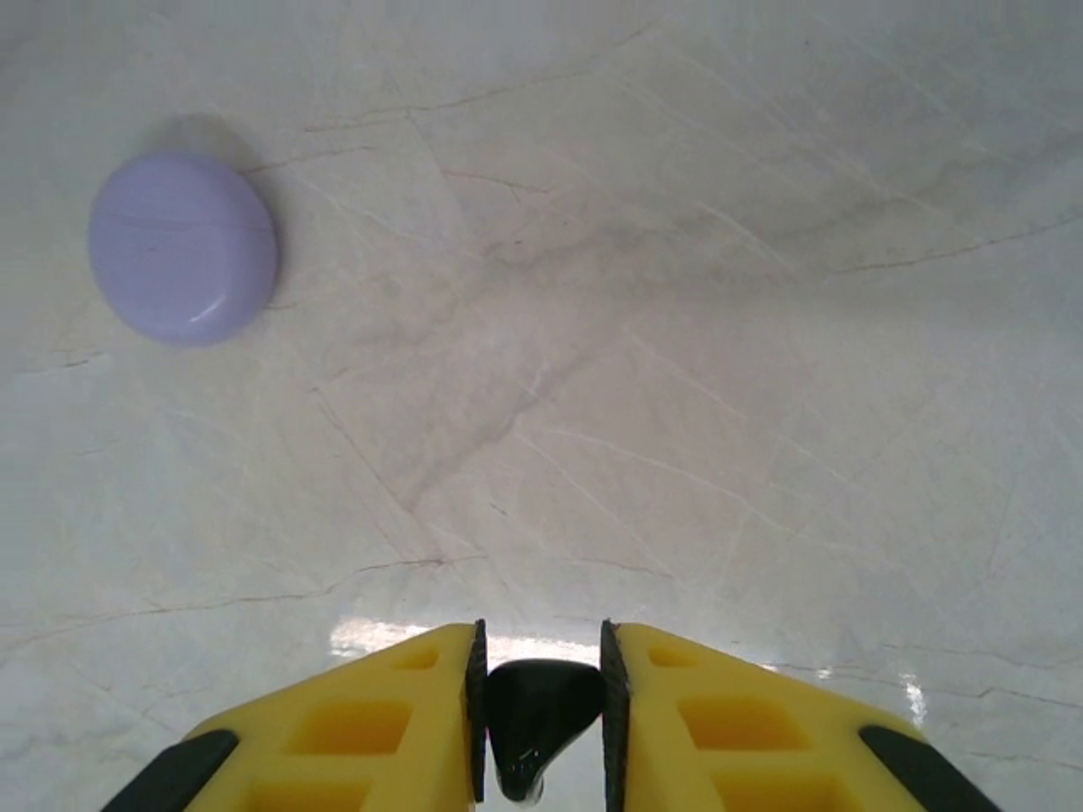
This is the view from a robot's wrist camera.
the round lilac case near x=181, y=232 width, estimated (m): 0.05
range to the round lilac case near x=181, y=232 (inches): 6
